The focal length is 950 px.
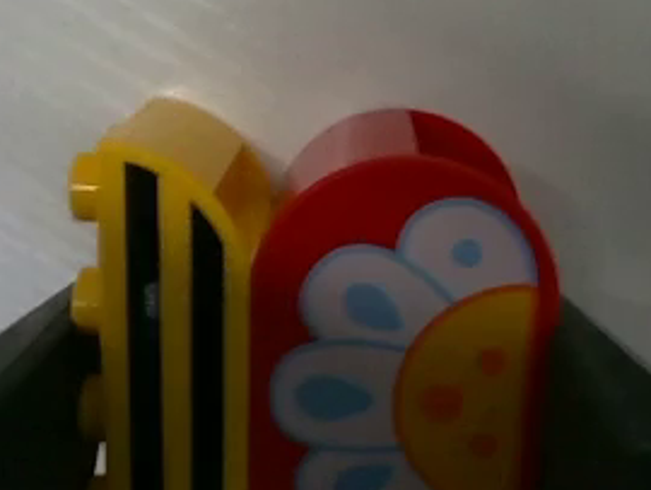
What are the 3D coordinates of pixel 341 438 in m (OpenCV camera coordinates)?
(0.002, 0.025, 0.123)

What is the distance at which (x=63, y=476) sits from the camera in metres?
0.122

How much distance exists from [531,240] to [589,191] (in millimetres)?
32

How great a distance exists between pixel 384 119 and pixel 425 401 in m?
0.040

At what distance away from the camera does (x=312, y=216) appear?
11.5 cm

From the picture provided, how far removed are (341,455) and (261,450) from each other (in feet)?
0.034

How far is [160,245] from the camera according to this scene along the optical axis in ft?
0.374

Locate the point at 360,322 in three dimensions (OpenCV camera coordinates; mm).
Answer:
(4, 9, 118)

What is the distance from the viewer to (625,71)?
0.451 feet

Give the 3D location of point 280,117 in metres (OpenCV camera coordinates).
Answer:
(-0.007, -0.019, 0.141)

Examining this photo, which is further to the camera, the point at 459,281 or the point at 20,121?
the point at 20,121

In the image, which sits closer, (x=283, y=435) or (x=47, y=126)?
(x=283, y=435)

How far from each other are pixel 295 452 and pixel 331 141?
0.138 feet

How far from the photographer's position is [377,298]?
0.118 m

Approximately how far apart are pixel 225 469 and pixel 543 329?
0.044m

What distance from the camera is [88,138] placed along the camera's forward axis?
0.470 feet

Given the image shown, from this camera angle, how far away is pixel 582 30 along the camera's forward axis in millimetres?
136

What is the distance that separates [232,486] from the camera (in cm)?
12.4

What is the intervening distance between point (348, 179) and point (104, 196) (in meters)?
0.029

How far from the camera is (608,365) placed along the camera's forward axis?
10.6 centimetres

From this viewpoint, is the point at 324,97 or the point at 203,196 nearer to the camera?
the point at 203,196
